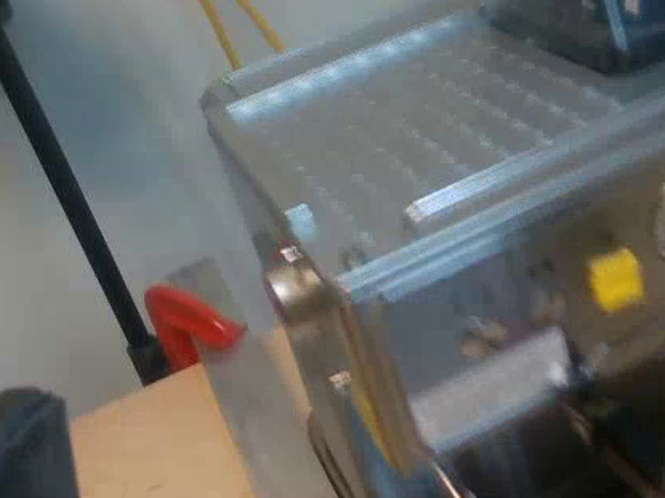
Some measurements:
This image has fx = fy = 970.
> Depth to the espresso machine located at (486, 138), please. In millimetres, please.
430 millimetres
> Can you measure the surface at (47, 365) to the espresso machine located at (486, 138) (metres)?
0.824 metres
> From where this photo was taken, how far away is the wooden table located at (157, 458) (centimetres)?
80.6 centimetres
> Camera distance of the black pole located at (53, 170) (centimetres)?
91.7 centimetres
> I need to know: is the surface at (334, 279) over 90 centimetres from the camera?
Nope
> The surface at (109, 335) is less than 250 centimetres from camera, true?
Yep
